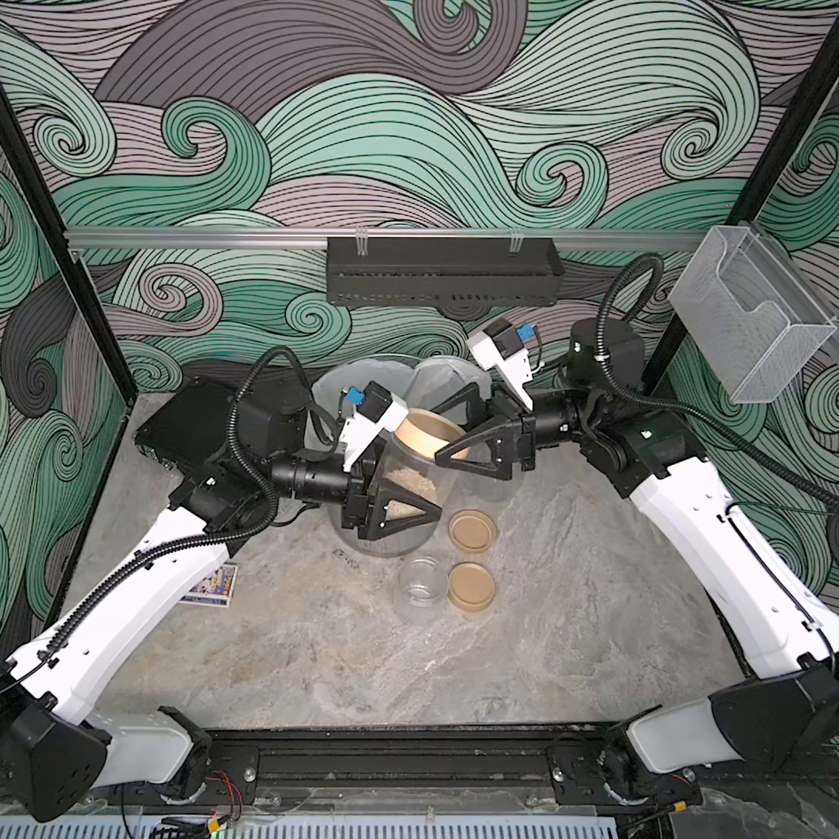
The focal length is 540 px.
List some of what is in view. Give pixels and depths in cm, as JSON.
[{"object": "small colourful card box", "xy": [217, 590], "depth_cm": 91.1}]
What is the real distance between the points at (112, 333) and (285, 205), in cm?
48.0
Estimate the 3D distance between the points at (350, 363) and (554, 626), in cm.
55.3
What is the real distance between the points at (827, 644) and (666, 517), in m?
0.139
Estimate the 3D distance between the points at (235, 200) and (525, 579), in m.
0.838
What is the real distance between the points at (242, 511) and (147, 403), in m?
0.833
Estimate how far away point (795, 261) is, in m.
0.843
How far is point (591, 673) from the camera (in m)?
0.843
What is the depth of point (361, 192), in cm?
91.7
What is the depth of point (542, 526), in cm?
102.0
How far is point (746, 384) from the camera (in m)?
0.809
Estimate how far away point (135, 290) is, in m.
1.076
